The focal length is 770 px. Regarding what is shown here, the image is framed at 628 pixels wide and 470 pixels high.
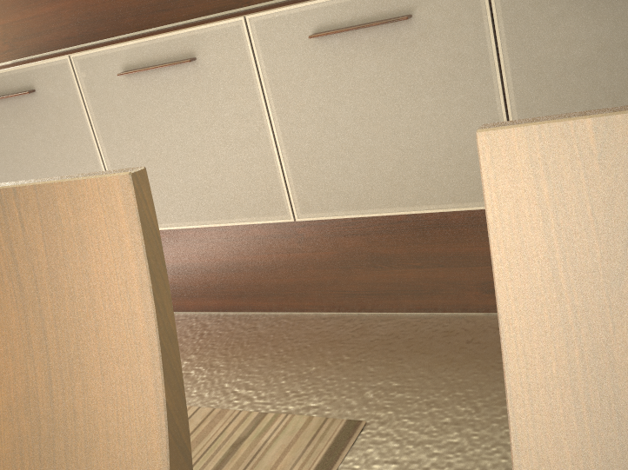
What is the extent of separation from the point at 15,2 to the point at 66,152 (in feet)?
2.29

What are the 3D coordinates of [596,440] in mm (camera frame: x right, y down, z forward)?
(142, 103, 397)

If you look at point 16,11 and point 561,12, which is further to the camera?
point 16,11

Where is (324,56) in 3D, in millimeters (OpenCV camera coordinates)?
(25, -444, 1901)

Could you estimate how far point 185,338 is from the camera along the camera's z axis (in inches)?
107

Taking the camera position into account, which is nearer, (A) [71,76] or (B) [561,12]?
(B) [561,12]

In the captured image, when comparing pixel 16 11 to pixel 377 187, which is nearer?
pixel 377 187

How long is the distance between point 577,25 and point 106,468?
1.43 m

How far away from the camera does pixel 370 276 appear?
251cm

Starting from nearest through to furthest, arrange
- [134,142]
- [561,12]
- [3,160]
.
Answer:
[561,12] < [134,142] < [3,160]

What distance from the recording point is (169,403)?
20.5 inches

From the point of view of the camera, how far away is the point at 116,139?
7.50 ft

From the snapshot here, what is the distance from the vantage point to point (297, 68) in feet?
6.38

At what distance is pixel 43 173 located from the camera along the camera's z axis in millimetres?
2469

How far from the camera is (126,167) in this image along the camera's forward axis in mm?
2312

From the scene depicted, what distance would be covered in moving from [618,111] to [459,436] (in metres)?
1.59

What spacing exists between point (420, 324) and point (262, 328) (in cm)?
56

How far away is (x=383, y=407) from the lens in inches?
80.0

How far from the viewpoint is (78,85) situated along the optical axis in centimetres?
227

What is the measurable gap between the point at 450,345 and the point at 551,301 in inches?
74.9

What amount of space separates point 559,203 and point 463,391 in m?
1.71

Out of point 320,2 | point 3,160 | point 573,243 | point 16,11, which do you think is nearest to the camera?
point 573,243

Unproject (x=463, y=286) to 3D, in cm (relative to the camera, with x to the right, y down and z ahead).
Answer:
(46, 16, 239)
